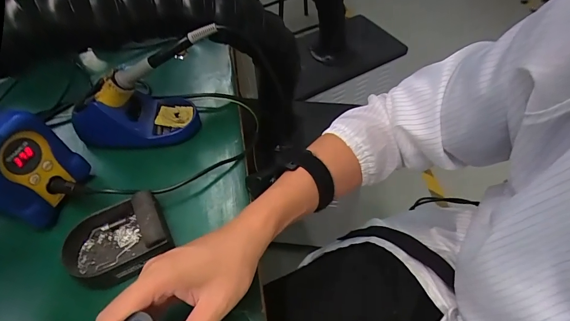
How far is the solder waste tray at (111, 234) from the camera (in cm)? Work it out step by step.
Endpoints: (65, 269), (164, 219)
True size: about 11.6 cm
Size in pixels = sqrt((164 - 65)^2 + (269 - 219)^2) = 111 px
Focal length: about 340 px
Depth = focal length * true size / size in pixels = 340 * 11.6 / 111 = 35.5 cm
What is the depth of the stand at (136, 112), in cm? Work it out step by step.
Endpoints: (77, 103), (191, 138)
True size: about 15.7 cm
Size in pixels = sqrt((191 - 77)^2 + (138 - 103)^2) = 119 px
Depth = focal length * true size / size in pixels = 340 * 15.7 / 119 = 44.9 cm
